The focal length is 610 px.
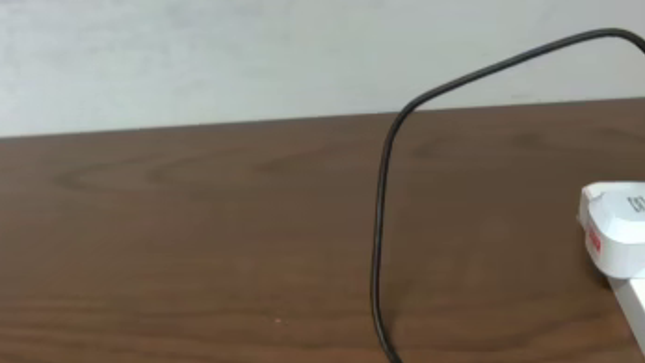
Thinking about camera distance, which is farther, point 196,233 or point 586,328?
point 196,233

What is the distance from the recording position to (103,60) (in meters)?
0.62

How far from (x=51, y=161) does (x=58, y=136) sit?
0.06 metres

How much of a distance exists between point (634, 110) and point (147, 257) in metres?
0.44

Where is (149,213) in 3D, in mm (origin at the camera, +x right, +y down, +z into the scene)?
(-138, 26, 497)

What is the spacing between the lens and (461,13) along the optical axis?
0.55m

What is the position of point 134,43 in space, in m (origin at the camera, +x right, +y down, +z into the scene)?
(-0.182, -0.134, 0.612)

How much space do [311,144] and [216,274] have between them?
0.646 feet

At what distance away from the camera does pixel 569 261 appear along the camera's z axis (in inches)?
14.45

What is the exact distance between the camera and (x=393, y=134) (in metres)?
0.55

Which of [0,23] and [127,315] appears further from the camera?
[0,23]

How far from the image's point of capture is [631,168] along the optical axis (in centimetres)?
45.3

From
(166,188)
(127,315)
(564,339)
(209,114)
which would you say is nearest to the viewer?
(564,339)

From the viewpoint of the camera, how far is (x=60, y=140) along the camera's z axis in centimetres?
65.8

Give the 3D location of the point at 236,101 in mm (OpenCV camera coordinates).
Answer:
(-85, -81, 627)

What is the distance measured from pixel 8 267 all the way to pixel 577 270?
39.8 cm

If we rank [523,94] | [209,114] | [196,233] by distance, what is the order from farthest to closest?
1. [209,114]
2. [523,94]
3. [196,233]

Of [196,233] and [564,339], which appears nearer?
[564,339]

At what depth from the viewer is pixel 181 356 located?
13.60 inches

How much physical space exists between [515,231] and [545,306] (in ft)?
0.25

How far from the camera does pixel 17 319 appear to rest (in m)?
0.40

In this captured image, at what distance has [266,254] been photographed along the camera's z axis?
42.3 centimetres

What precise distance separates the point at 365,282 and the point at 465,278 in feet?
0.21
